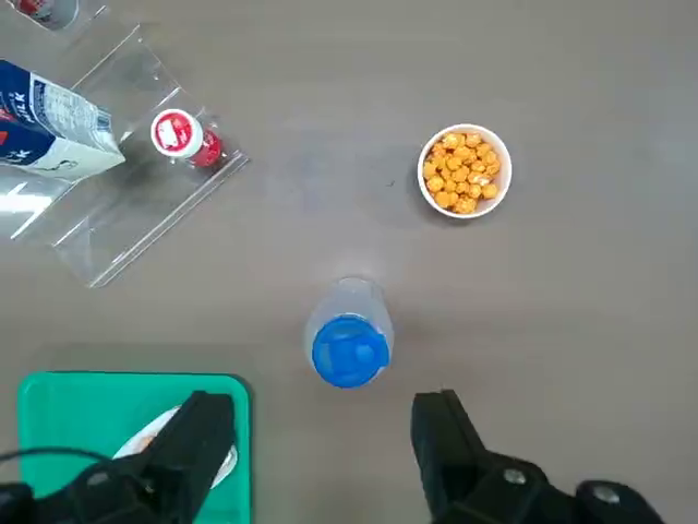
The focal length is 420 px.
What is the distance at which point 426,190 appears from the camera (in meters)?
0.525

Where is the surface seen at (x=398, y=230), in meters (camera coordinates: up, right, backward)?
(0.050, 0.065, -0.598)

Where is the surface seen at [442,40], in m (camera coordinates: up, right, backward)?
(0.310, 0.124, -0.577)

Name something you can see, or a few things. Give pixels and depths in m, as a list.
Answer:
- carton [49,135]: 0.395 m
- blue cap [349,340]: 0.363 m
- stand [121,218]: 0.603 m

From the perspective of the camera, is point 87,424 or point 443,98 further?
point 87,424

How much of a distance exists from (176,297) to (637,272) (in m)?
0.663

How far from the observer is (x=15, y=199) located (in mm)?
603

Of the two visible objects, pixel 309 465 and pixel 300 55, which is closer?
pixel 300 55

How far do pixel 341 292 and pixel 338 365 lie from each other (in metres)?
0.128

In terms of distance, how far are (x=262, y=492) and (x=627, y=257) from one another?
0.636 m

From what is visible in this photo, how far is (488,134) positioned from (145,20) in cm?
49.4

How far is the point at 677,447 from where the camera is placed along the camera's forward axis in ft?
2.015

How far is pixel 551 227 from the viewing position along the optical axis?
0.593 metres

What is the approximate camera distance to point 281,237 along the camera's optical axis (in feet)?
1.973

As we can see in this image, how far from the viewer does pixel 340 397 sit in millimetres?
617

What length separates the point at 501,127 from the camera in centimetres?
58.4

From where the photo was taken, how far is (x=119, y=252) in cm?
60.7
